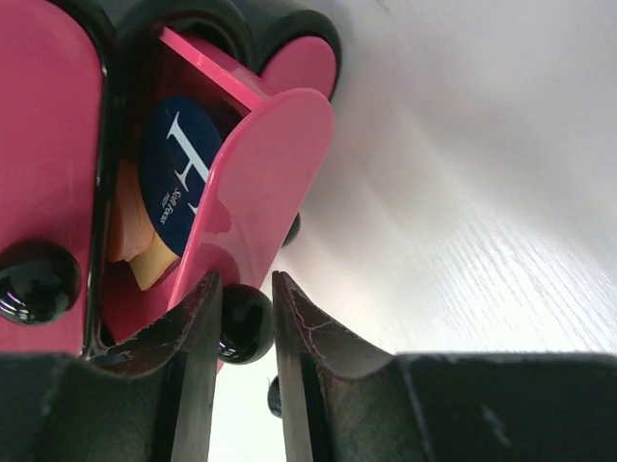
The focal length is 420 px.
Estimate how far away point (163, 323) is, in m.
0.10
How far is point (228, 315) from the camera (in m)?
0.14
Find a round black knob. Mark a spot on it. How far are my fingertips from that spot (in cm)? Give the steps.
Where the fingertips would meet: pixel (244, 279), depth ≈ 15.0 cm
Round black knob: pixel (33, 284), depth ≈ 14.8 cm
Forward = object depth − fingertip depth = 14.8 − 15.0 = -0.2 cm
Right of the fingertips ≈ -7.5 cm
Down from the fingertips ≈ 0.2 cm
Distance = √(forward² + right² + down²) = √((-0.2)² + (-7.5)² + 0.2²) = 7.5 cm
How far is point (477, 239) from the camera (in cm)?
17.9
